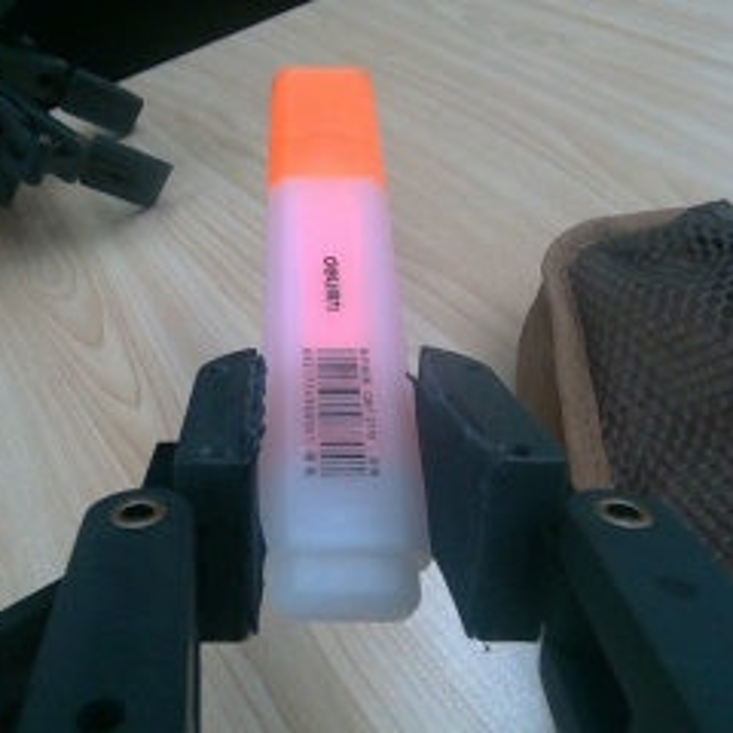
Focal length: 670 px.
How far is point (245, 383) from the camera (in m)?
0.091
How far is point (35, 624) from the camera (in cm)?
6.4
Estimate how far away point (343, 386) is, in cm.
9.3
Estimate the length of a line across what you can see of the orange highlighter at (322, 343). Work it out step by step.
True size ≈ 2.0 cm
Opposite edges: (267, 343), (404, 343)
Size in the image = 404 − 267 = 137 px
